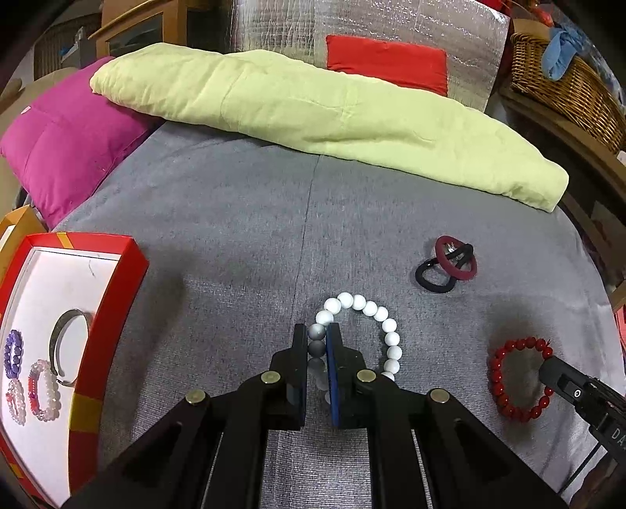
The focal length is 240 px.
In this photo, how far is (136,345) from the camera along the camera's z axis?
122 mm

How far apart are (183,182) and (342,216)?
0.602ft

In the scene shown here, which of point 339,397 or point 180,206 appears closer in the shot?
point 339,397

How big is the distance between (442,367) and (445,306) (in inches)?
1.92

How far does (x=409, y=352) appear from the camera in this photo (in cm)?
13.8

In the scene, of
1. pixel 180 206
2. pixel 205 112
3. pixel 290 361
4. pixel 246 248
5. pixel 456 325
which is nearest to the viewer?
pixel 290 361

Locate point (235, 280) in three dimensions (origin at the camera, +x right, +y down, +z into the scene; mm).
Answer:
(-55, 9, 164)

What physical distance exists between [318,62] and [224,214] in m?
0.774

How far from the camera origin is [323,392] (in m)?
0.122

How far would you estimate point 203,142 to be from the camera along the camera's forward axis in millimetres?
288

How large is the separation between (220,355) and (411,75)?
2.772ft

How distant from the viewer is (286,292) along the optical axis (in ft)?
0.531

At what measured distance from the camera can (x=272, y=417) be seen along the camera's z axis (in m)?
0.065

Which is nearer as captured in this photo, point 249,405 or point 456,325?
point 249,405

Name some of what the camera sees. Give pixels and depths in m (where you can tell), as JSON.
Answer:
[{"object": "red box", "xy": [114, 309], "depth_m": 0.116}, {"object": "white bracelet", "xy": [389, 331]}, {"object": "grey bedspread", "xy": [235, 219], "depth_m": 0.202}]

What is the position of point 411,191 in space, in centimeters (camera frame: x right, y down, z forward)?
(11.6, -9.1, 25.5)

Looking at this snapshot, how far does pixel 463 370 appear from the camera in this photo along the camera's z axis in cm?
12.8

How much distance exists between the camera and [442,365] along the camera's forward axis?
13.1cm
